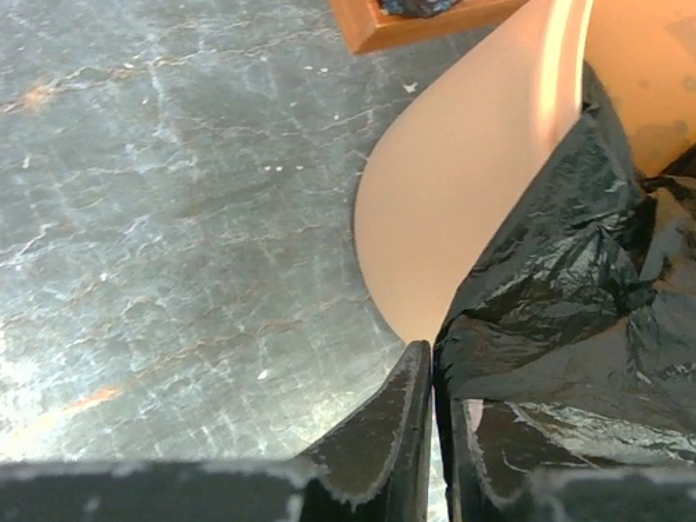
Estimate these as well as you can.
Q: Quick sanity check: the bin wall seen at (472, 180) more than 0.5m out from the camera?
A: No
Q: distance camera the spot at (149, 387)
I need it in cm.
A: 36.1cm
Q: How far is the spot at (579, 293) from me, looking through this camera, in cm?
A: 17.1cm
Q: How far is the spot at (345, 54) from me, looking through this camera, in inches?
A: 16.6in
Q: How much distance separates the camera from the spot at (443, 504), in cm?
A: 41.3cm
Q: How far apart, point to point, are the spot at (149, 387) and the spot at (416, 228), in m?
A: 0.181m
